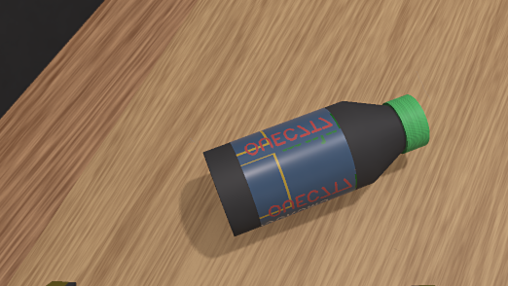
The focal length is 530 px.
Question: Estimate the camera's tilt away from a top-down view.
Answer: 25°

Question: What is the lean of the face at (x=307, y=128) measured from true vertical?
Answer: 70°

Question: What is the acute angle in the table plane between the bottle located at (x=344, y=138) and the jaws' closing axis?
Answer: 21°

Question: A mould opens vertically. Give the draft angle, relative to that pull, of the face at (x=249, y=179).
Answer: 73°

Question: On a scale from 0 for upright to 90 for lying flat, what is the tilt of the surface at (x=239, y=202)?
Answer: 51°

